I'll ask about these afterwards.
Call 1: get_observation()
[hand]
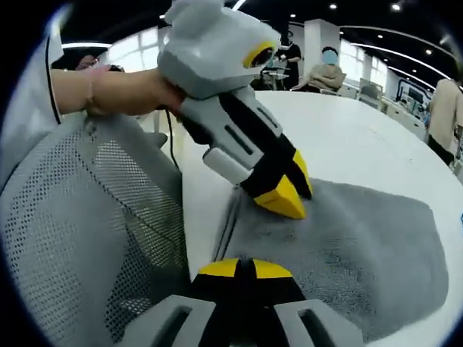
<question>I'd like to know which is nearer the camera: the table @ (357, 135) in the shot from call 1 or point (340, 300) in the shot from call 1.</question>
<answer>The nearer one is point (340, 300) in the shot from call 1.</answer>
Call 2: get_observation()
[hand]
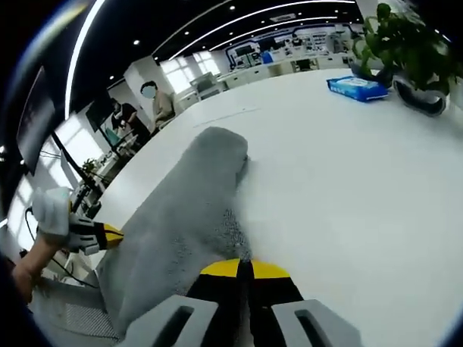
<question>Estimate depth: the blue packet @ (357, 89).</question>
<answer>Somewhere near 0.257 m.</answer>
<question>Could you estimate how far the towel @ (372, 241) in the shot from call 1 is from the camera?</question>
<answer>Looks like 0.089 m.</answer>
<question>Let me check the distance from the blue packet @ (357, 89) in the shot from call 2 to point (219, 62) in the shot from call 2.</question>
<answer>It comes to 6.295 m.</answer>
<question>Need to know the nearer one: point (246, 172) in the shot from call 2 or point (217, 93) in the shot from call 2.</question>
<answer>That's point (246, 172) in the shot from call 2.</answer>
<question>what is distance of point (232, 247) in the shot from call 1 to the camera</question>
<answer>That's 0.120 m.</answer>
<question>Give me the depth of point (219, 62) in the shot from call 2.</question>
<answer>Its depth is about 5.020 m.</answer>
